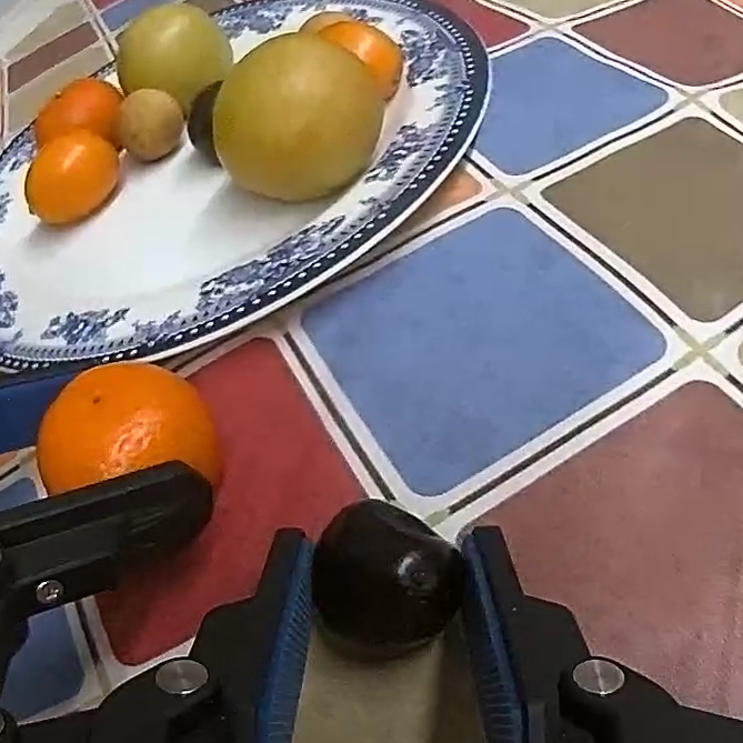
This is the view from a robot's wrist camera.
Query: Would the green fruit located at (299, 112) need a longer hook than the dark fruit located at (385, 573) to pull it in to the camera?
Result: yes
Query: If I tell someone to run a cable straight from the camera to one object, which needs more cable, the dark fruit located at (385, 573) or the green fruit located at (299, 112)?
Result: the green fruit
